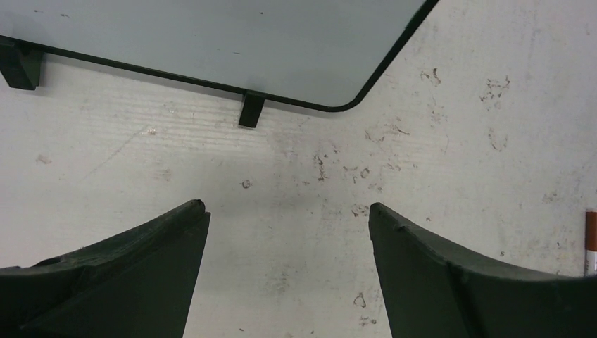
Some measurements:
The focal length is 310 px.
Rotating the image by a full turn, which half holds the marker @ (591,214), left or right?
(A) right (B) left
A
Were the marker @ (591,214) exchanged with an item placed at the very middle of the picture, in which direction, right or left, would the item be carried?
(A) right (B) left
A
